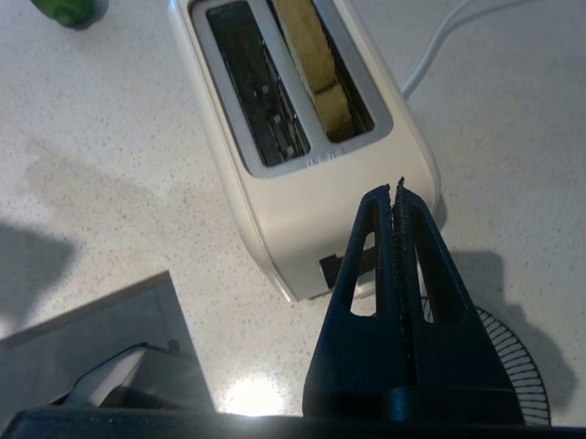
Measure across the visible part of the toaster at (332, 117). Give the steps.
Real size ≈ 12.0 cm
Edge pixels: (214, 158), (399, 94)
Size in pixels = sqrt((399 - 214)^2 + (158 - 94)^2) = 196 px
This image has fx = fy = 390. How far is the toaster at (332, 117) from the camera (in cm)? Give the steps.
Depth = focal length * real size / size in pixels = 390 * 12.0 / 196 = 23.9 cm
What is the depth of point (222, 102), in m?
0.246
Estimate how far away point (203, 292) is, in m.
0.367
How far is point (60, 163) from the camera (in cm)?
39.8
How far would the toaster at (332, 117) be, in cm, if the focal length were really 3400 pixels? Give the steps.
Depth = focal length * real size / size in pixels = 3400 * 12.0 / 196 = 208.2 cm
